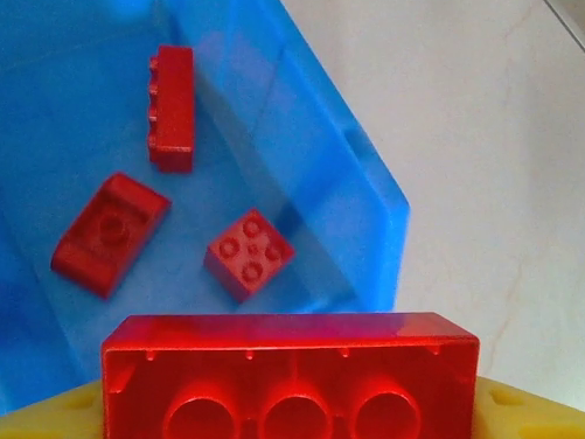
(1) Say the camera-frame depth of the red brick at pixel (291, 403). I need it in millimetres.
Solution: 76
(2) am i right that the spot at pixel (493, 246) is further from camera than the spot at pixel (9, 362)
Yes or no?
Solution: yes
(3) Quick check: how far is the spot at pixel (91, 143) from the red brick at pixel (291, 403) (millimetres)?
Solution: 230
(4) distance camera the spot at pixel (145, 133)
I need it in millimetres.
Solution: 271
